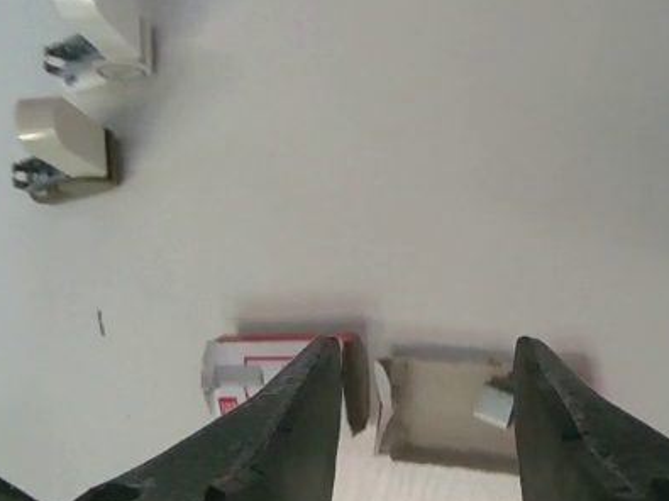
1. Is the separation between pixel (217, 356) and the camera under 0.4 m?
yes
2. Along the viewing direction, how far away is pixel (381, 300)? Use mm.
approx. 285 mm
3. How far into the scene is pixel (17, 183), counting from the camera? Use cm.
approx. 39 cm
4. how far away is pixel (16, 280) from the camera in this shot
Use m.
approx. 0.41 m
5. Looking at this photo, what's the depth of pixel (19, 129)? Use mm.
approx. 311 mm
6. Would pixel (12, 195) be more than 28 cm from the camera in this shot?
yes
